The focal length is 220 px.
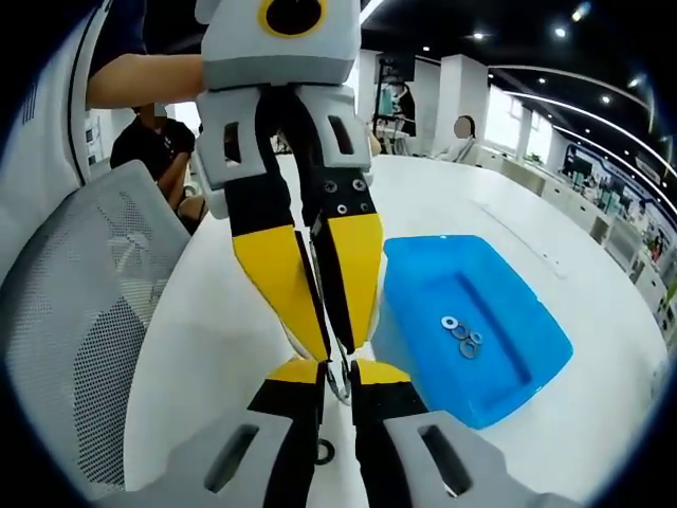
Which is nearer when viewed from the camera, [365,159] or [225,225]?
[365,159]

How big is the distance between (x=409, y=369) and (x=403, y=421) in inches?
4.29

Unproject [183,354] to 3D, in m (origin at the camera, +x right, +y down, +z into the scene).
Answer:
(-0.134, 0.081, 0.144)

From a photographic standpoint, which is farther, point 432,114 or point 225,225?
point 432,114

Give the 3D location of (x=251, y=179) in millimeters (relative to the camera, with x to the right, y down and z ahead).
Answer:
(-32, -29, 72)

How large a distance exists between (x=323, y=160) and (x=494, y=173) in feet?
3.856

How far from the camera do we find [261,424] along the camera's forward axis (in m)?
0.049

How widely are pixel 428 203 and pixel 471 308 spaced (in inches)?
10.77

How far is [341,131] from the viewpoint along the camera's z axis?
9.2cm

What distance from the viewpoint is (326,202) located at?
0.080m

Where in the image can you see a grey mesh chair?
(94, 316)

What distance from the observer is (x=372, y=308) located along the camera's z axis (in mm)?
78

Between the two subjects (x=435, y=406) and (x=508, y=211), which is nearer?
(x=435, y=406)

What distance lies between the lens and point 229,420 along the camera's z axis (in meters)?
0.047

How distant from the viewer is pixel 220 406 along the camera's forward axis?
11.7 cm

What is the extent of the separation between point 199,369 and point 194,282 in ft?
0.373

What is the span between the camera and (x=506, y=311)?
0.561 feet

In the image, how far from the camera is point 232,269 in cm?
23.7
